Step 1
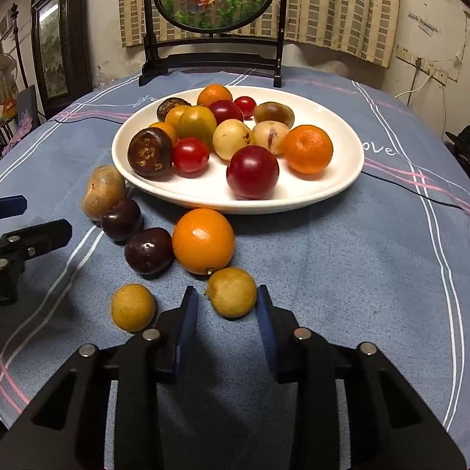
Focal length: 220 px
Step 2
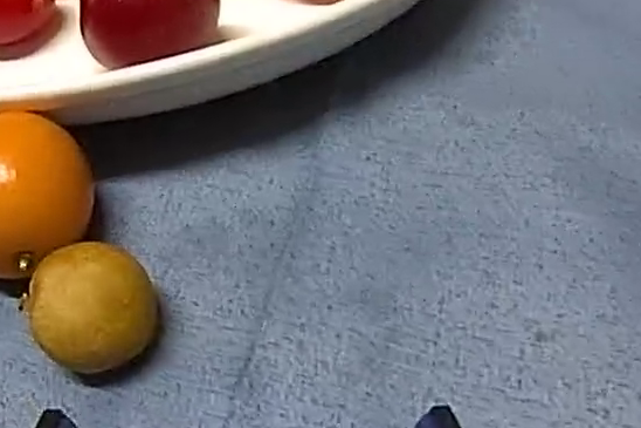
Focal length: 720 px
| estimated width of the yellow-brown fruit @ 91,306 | 2.6 cm. |
